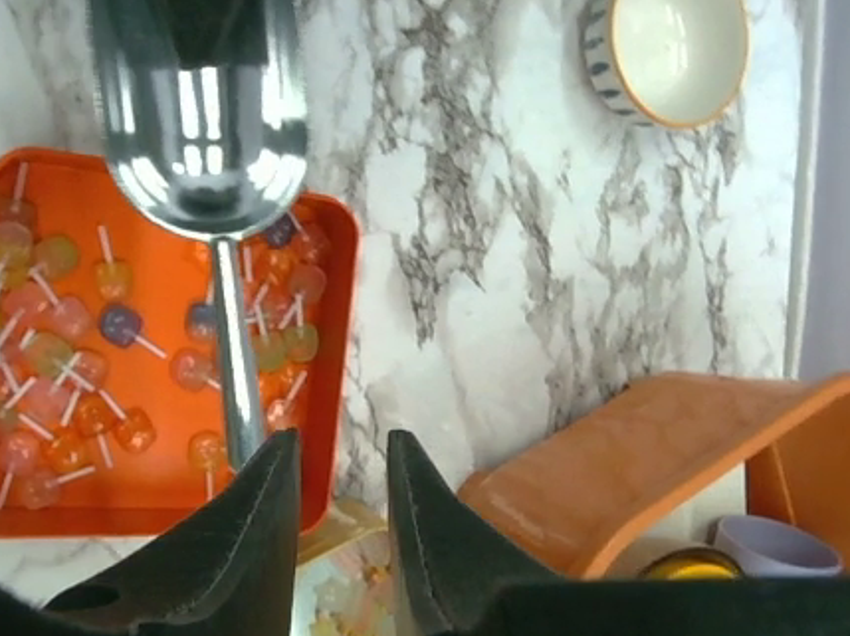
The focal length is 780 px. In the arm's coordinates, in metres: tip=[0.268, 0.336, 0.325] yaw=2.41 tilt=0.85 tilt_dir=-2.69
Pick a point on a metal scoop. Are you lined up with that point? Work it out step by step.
Metal scoop: pixel (203, 96)
Where the gripper would land if it went straight down: (147, 335)
Offset right in the picture ≈ -0.008 m, ignoring height (the point only appears right of the landing spot because of the viewpoint)
Offset up in the picture ≈ 0.084 m
Picture right, in the arm's axes = (cos(yaw), sin(yaw)) = (cos(2.41), sin(2.41)) = (-0.744, 0.668)
Picture up, in the arm's axes = (-sin(yaw), cos(yaw)) = (-0.668, -0.744)
Move = offset right × picture right + offset up × picture up = -0.008 × (-0.744, 0.668) + 0.084 × (-0.668, -0.744) = (-0.050, -0.068) m
New position = tip + move = (0.268, 0.336) + (-0.050, -0.068) = (0.218, 0.268) m
Distance to move = √((-0.050)² + (-0.068)²) = 0.084 m
Lined up (within 0.02 m)? 0.084 ≥ 0.02, so no
